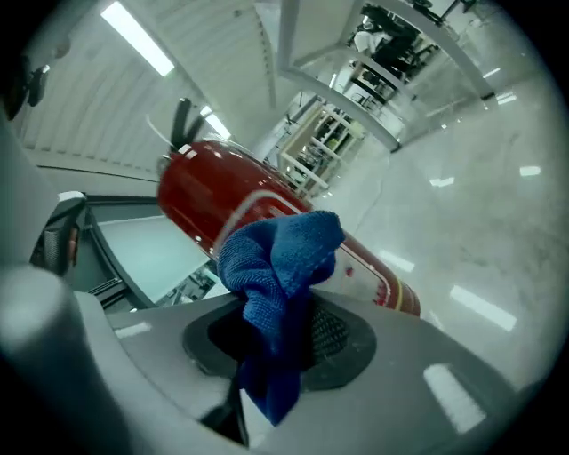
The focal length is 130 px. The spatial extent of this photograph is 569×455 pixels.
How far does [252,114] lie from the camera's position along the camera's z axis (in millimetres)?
3097

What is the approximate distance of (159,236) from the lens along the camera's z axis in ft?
5.067

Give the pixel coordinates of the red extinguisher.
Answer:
(209,200)

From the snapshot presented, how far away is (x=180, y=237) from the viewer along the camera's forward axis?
1.883m

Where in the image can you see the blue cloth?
(279, 259)

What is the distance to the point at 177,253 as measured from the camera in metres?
1.578

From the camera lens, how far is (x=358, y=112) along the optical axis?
0.470 metres

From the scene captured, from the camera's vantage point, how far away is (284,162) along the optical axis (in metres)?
1.727

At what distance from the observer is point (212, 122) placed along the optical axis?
1.996 metres

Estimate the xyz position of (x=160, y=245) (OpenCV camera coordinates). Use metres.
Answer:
(-1.646, 0.294, 1.447)

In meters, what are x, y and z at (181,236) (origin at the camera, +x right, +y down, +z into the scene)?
(-1.657, 0.212, 1.921)

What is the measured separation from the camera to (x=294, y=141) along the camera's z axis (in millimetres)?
1433
